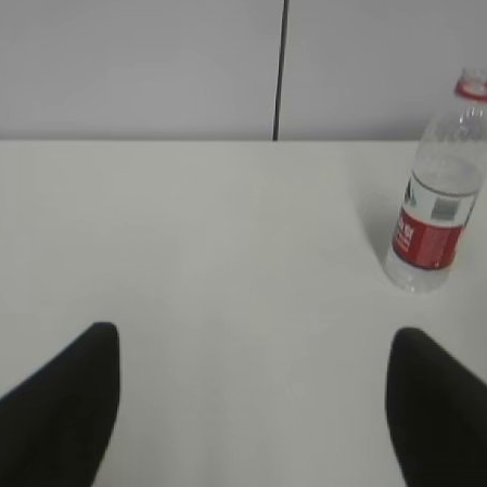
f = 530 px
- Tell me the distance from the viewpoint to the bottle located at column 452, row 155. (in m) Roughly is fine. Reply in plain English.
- Measured from the camera, the bottle located at column 452, row 155 is 0.45 m away.
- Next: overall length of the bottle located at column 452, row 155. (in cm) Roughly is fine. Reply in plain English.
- Based on the photo, the length of the bottle located at column 452, row 155 is estimated at 22 cm.
